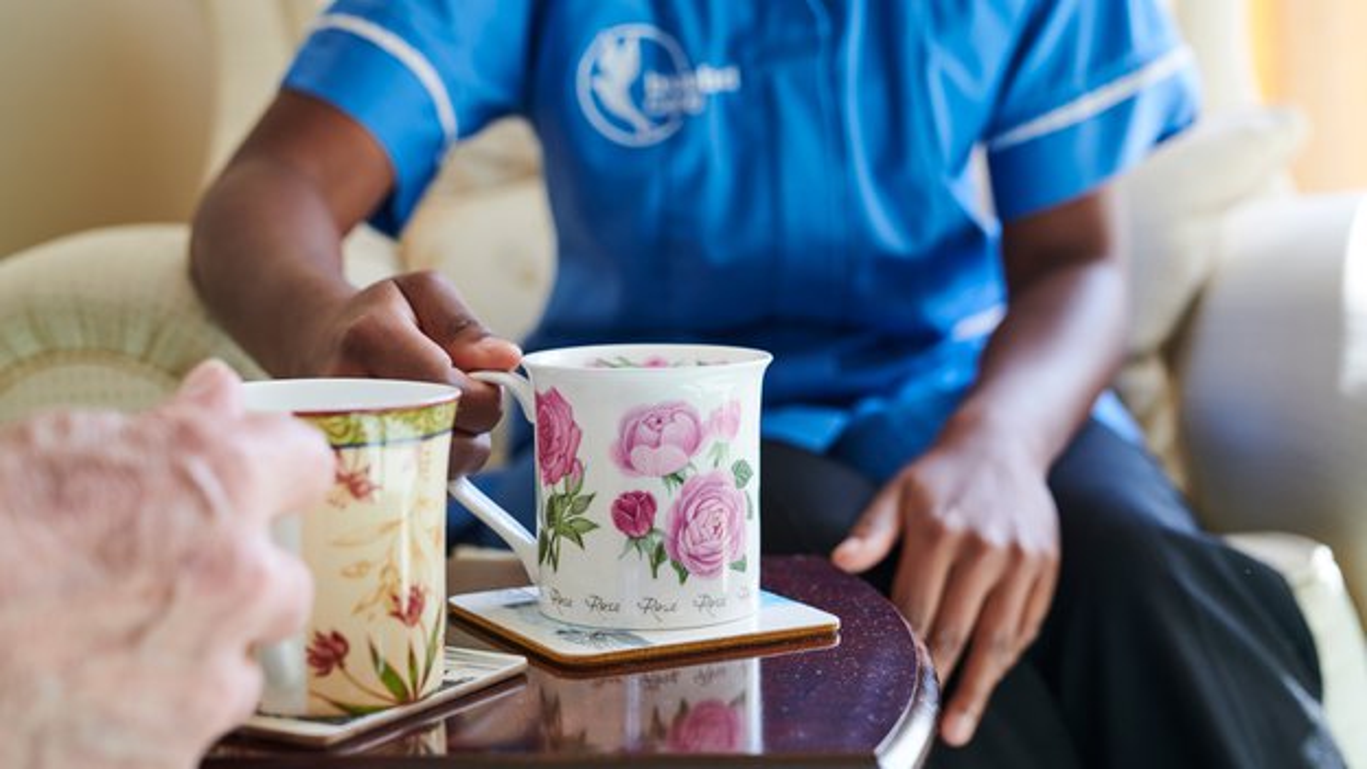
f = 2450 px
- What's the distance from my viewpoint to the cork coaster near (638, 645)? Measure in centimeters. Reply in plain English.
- The z-distance from the camera to the cork coaster near (638, 645) is 78.4 centimeters.
